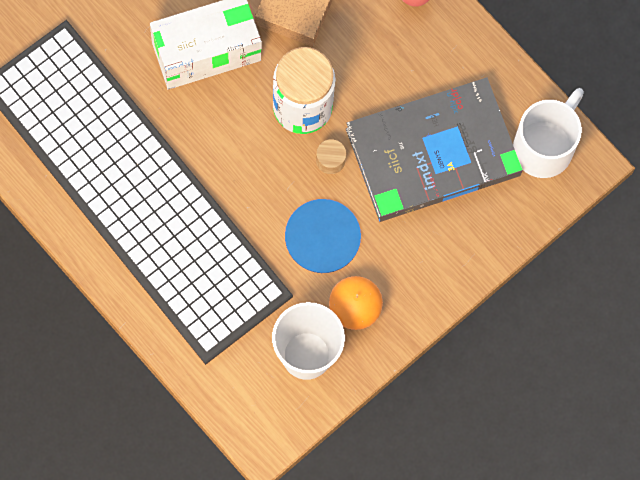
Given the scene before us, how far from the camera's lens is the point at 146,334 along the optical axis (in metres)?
2.943

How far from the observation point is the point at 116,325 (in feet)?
9.663

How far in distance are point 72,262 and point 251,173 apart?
0.236m

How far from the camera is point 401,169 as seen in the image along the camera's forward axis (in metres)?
2.978

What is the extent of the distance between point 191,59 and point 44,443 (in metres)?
0.783

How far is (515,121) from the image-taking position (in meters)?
3.022

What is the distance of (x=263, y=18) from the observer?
118.67 inches

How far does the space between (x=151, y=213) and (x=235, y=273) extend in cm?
12.3

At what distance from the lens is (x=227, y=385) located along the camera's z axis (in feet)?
9.614

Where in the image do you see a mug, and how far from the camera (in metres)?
(548, 136), 3.014 metres

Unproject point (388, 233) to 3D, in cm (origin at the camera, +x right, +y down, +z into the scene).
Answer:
(8.1, -0.8, 298.2)

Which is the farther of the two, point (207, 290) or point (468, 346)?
point (468, 346)

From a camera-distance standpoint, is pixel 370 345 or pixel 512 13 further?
pixel 512 13

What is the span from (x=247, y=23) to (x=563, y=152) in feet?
1.331

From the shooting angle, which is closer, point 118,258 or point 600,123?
point 118,258

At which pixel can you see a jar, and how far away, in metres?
(303,90), 2.895 metres

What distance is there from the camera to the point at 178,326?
2932mm

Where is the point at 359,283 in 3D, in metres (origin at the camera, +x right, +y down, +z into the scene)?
(0.045, 0.050, 2.911)

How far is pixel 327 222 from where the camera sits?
117.30 inches
